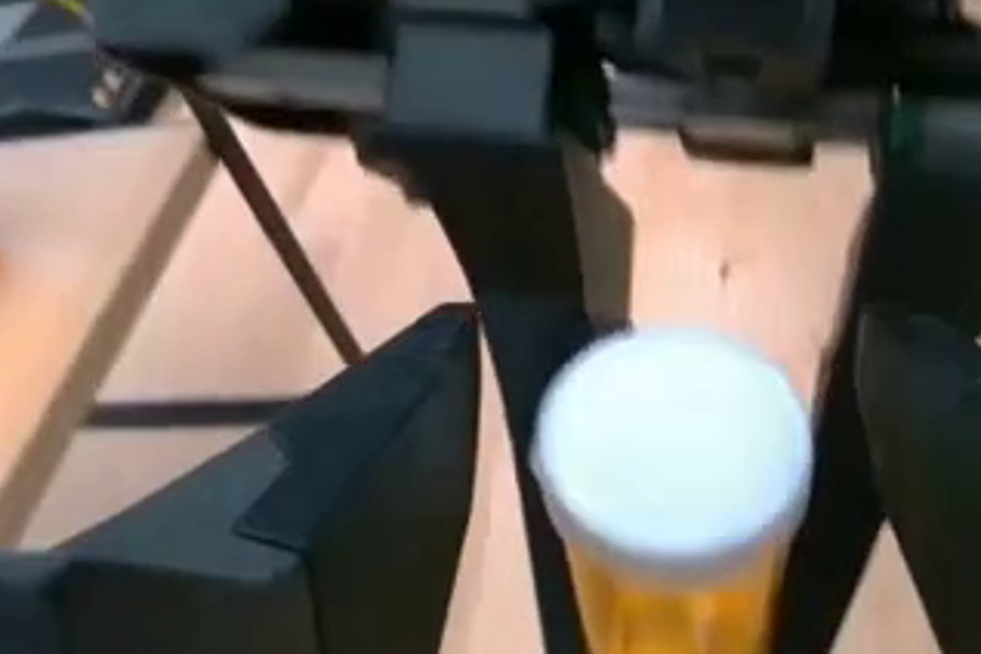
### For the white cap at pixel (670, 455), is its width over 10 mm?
Yes

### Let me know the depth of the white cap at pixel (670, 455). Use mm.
The range from the camera to the white cap at pixel (670, 455) is 95 mm.

